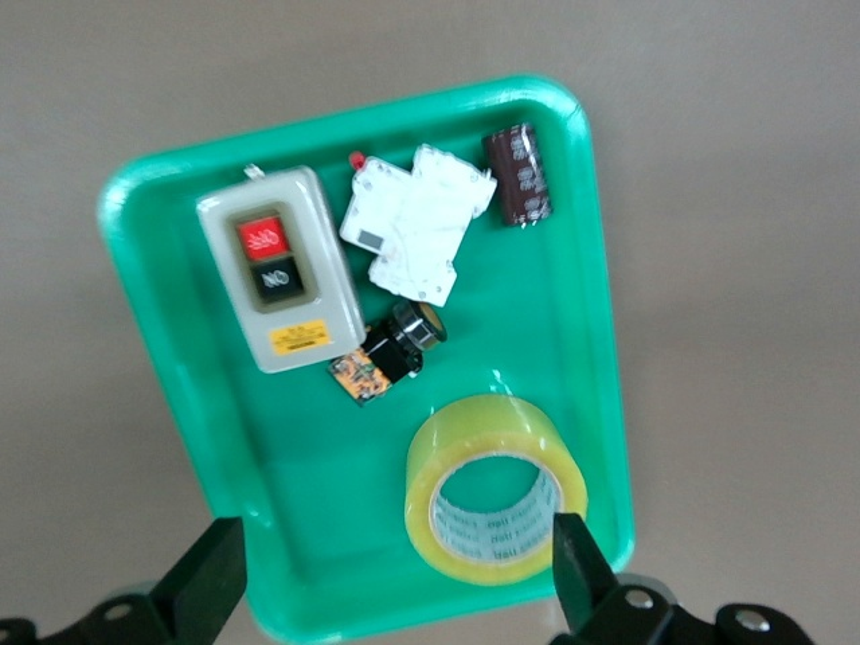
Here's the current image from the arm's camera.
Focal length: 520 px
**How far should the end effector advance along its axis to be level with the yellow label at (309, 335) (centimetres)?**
Something like 11.3 cm.

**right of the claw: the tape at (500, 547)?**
yes

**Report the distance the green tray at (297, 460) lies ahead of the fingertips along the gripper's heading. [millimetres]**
Approx. 180 mm.

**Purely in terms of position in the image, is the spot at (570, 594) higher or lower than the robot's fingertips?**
In the image, the spot at (570, 594) appears lower than the robot's fingertips.

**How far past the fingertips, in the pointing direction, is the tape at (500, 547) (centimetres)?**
16.7 cm or so.

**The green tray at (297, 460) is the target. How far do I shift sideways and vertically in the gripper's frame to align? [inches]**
Shift 3.2 in left and 1.7 in down.

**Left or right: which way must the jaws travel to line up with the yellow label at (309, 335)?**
Easy: left.

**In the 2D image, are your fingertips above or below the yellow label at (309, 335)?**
The fingertips appear below the yellow label at (309, 335) in the 2D image.

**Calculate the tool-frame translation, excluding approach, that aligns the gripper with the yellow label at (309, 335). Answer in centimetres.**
Move 5.5 cm left and 4.9 cm up.

